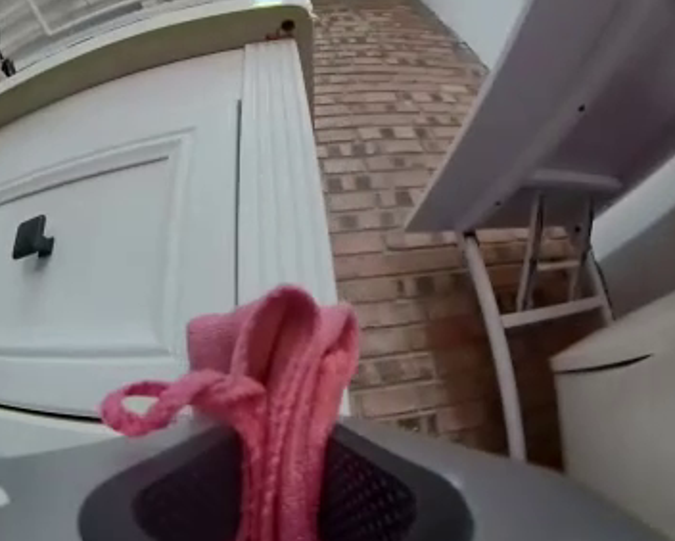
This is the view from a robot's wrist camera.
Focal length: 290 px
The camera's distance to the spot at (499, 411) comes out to 23.5 inches.
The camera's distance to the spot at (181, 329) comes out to 5.2 inches.
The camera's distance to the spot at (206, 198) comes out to 6.4 inches.
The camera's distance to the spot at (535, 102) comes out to 12.7 inches.
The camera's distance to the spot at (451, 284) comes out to 27.6 inches.
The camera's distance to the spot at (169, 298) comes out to 5.4 inches.
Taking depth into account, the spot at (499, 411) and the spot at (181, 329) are 27.9 inches apart.
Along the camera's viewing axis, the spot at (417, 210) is 22.7 inches out.
